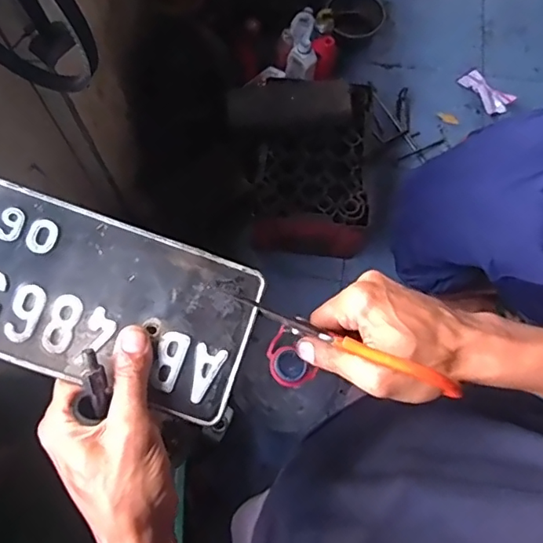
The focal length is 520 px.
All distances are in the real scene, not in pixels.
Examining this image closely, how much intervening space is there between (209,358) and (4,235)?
0.538 ft

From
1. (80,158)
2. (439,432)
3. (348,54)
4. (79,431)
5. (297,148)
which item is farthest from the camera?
(348,54)

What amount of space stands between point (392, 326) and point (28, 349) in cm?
24.7

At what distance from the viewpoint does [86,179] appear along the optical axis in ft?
4.006

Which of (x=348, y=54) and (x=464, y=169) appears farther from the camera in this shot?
(x=348, y=54)

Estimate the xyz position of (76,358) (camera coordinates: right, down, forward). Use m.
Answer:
(-0.132, 0.059, 0.348)

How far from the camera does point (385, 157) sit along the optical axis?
1773 millimetres

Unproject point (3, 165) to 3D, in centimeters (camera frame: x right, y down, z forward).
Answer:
(-50.6, -19.8, 91.8)

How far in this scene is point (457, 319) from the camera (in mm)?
393

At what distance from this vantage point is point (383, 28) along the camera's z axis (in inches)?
74.26

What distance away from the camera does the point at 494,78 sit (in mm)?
1863

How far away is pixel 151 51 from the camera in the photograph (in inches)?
51.53

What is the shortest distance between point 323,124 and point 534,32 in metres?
1.160

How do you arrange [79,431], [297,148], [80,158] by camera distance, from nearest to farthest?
[79,431] → [80,158] → [297,148]

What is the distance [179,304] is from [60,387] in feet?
0.310

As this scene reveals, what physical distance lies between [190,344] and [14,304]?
4.79 inches

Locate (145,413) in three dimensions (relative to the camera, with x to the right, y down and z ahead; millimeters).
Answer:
(-80, 89, 333)

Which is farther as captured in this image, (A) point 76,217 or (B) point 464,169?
(B) point 464,169

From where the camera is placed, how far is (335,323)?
0.405 metres

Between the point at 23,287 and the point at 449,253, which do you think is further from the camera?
the point at 449,253

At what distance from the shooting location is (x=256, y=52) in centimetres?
171.2

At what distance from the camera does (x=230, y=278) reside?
373 mm

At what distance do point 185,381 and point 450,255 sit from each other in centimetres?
103.4
